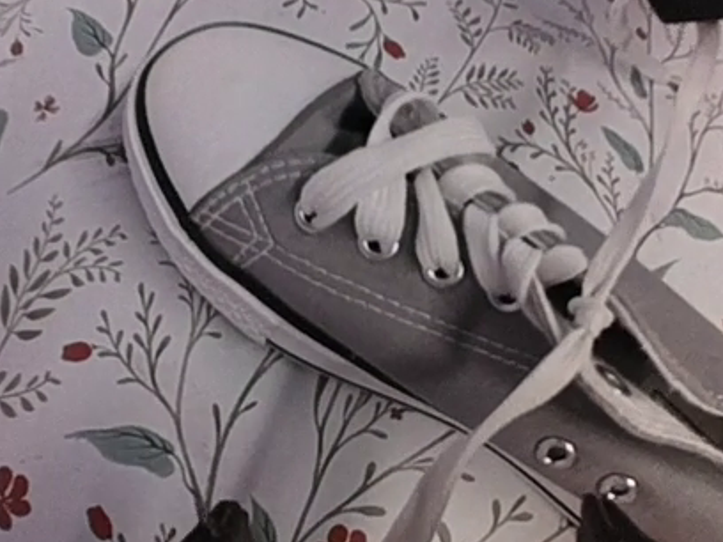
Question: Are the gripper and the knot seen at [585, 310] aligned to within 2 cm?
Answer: no

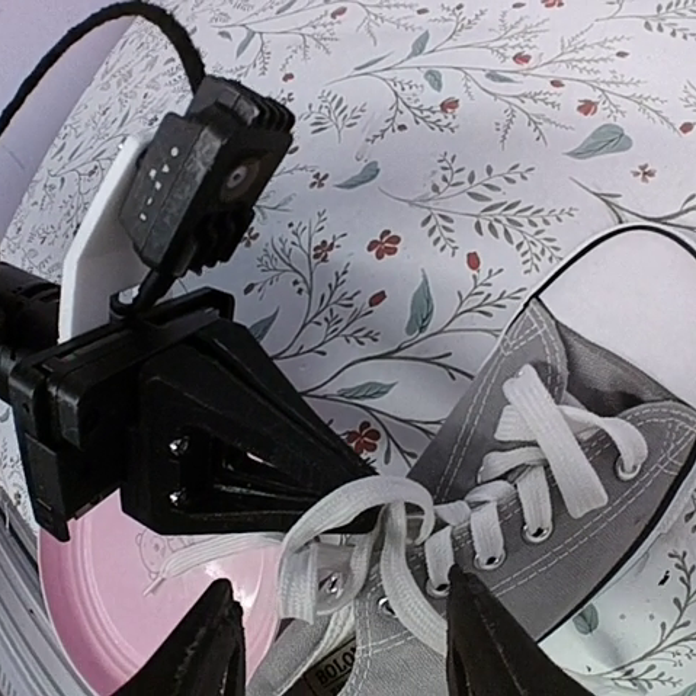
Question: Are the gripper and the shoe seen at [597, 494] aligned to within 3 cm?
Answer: no

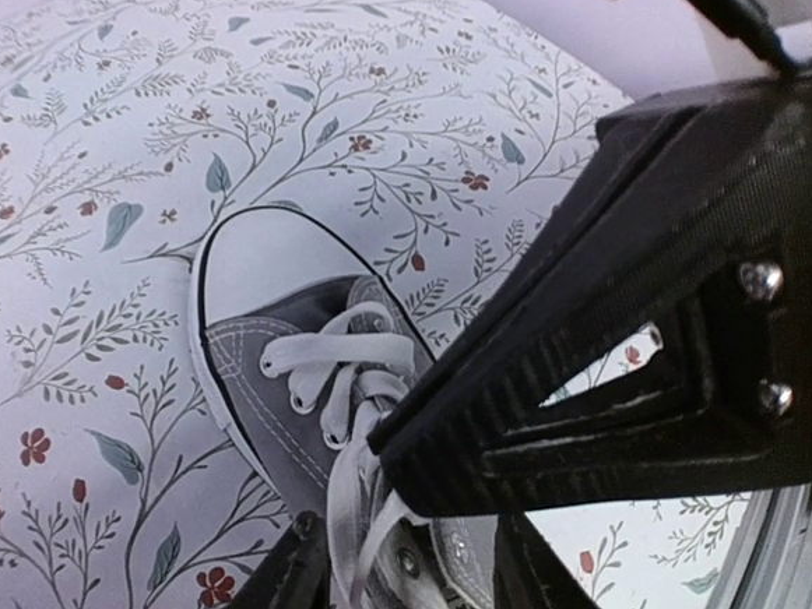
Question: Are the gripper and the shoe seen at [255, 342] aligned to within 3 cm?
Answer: no

